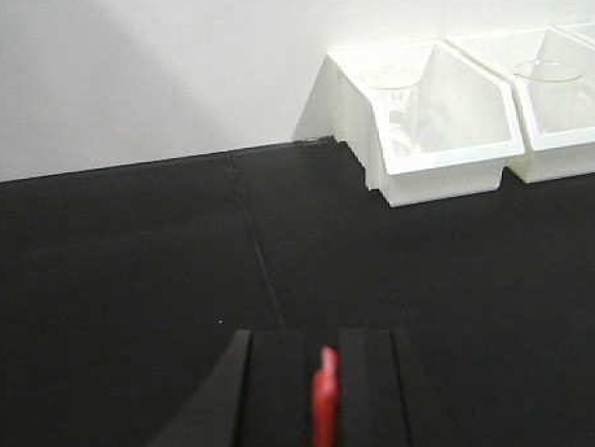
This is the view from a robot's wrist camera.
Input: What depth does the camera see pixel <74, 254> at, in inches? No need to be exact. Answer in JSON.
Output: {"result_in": 25}
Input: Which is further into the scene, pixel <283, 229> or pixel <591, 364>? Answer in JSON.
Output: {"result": "pixel <283, 229>"}
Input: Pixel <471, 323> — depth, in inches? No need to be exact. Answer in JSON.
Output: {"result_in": 21}
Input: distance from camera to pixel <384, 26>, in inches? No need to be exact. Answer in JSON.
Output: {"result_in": 31}
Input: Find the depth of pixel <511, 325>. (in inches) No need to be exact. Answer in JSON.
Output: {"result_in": 20}
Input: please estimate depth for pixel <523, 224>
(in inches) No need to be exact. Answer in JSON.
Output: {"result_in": 25}
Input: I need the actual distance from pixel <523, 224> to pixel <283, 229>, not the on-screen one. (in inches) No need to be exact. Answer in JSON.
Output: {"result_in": 10}
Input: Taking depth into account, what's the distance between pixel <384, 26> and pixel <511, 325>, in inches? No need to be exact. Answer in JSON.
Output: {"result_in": 17}
